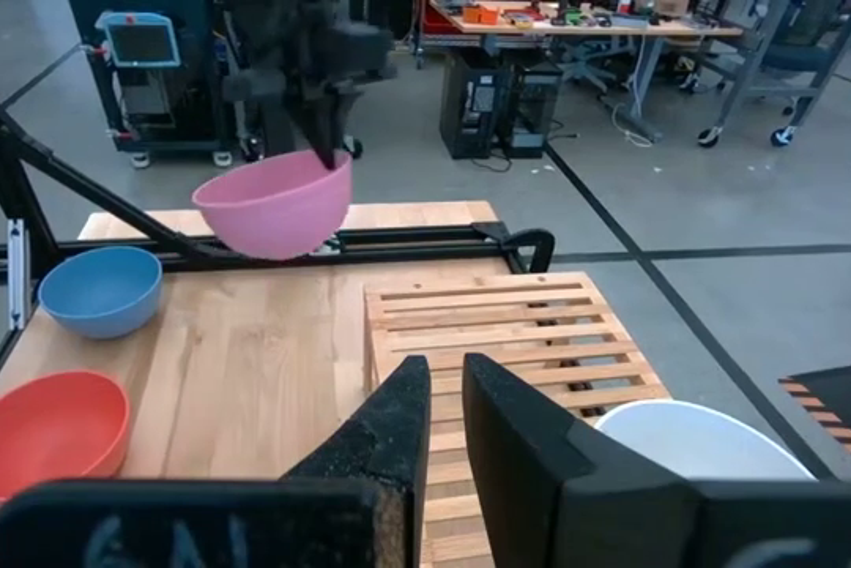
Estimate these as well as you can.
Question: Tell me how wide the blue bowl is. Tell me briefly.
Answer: 151 mm or so.

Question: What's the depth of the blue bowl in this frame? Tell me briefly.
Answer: Depth: 728 mm.

